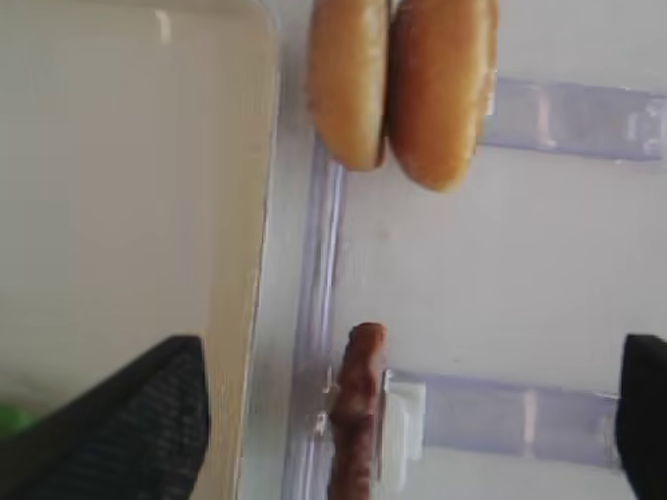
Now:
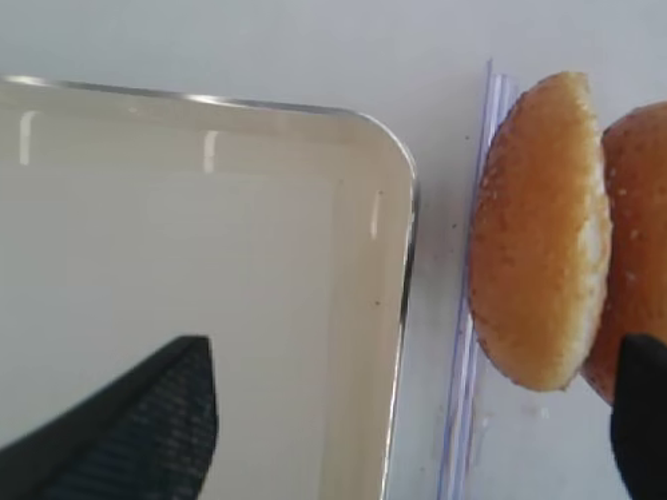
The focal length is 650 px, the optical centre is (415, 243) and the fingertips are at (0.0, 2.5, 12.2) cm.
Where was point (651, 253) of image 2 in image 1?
[423, 41]
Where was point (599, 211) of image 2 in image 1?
[381, 11]
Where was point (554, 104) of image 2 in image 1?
out of view
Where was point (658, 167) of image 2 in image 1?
out of view
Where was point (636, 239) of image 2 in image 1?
[414, 34]
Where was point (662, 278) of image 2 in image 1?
[428, 56]
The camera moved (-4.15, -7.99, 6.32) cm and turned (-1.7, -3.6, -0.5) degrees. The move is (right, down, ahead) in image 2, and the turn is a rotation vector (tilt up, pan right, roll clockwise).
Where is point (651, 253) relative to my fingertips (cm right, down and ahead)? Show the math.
Match in image 1: (423, 41)
Lens distortion: small
Without the rotation = (423, 41) rotated by (1.7, 3.6, 0.5) degrees = (466, 19)
Parallax in y = 19 - 253 = -234 px
Pixels from centre = 19 - 243 = -224 px
Depth = (focal length · move down - pixels from centre · move ahead) / parallax = (650 · (-7.99) - (-224) · 6.32) / (-234) = (-5193.5 - (-1415.68)) / (-234) = -3777.82 / (-234) = 16.1 cm
Right of the camera = (x - centre x) · depth / focal length = (651 - 415) · 16.1 / 650 = 5.8 cm
Down from the camera = (y - centre y) · depth / focal length = (253 - 243) · 16.1 / 650 = 0.2 cm
From the fingertips = (right, down, depth) - fingertips = (5.8, 0.2, 16.1) - (0.0, 2.5, 12.2) = (5.8, -2.3, 3.9) cm
Would closing now pinch that exact spot? no
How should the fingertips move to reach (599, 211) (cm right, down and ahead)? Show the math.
Match in image 1: (381, 11)
Lens distortion: small
Without the rotation = (381, 11) rotated by (1.7, 3.6, 0.5) degrees = (424, -11)
Parallax in y = -11 - 211 = -222 px
Pixels from centre = -11 - 243 = -254 px
Depth = (focal length · move down - pixels from centre · move ahead) / parallax = (650 · (-7.99) - (-254) · 6.32) / (-222) = (-5193.5 - (-1605.28)) / (-222) = -3588.22 / (-222) = 16.2 cm
Right of the camera = (x - centre x) · depth / focal length = (599 - 415) · 16.2 / 650 = 4.6 cm
Down from the camera = (y - centre y) · depth / focal length = (211 - 243) · 16.2 / 650 = -0.8 cm
From the fingertips = (right, down, depth) - fingertips = (4.6, -0.8, 16.2) - (0.0, 2.5, 12.2) = (4.6, -3.3, 4.0) cm
Would closing now pinch that exact spot? no
